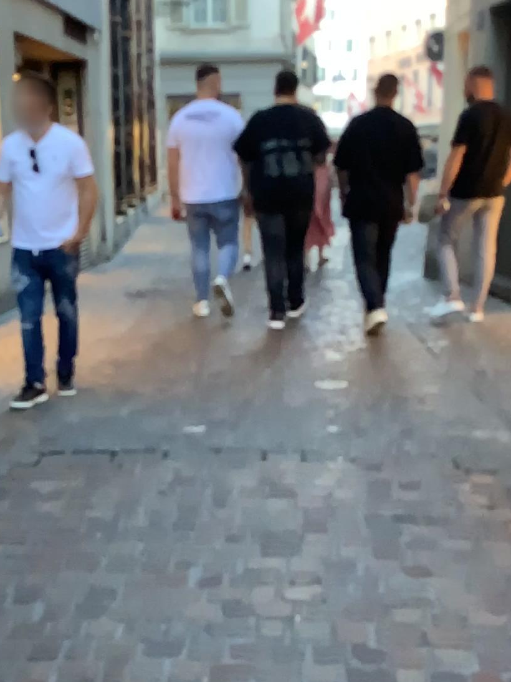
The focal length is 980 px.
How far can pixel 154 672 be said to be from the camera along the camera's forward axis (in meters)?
2.34

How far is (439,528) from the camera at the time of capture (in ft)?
11.1

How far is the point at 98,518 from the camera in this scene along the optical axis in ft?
11.2

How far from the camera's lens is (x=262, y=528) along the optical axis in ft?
10.9

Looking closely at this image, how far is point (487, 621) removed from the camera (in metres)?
2.67

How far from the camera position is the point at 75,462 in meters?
4.06

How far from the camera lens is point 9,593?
2826mm

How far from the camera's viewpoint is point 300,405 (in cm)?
496

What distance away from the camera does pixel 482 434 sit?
15.0 ft
